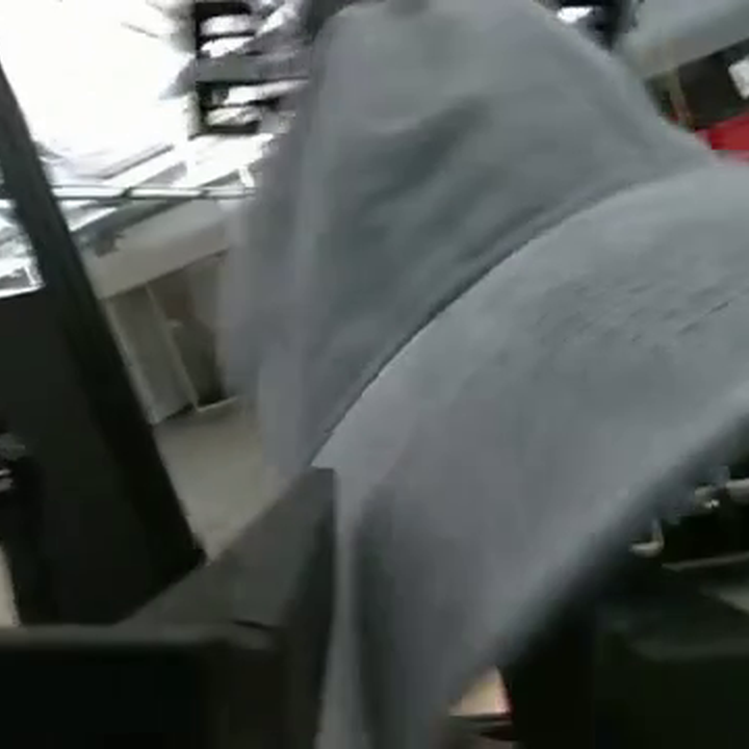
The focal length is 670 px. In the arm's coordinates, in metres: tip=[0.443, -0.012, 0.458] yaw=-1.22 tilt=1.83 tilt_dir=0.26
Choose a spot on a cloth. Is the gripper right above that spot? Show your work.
Cloth: at (548, 300)
Spot straight below the gripper: (396, 492)
Gap right in the picture ≈ 0.029 m
Gap up in the picture ≈ -0.011 m, after correcting for the viewing angle (in raw pixels, the point is above the landing spot)
Picture right, in the arm's axes = (cos(yaw), sin(yaw)) = (cos(-1.22), sin(-1.22)) = (0.344, -0.939)
Picture up, in the arm's axes = (-sin(yaw), cos(yaw)) = (0.939, 0.344)
Move = gap right · picture right + gap up · picture up = 0.029 · (0.344, -0.939) + (-0.011) · (0.939, 0.344) = (0.000, -0.031) m
Goal = tip + move = (0.443, -0.012) + (0.000, -0.031) = (0.443, -0.043) m
Length of the move = √(0.000² + (-0.031)²) = 0.031 m
Lined up (within 0.02 m)? 0.031 ≥ 0.02, so no
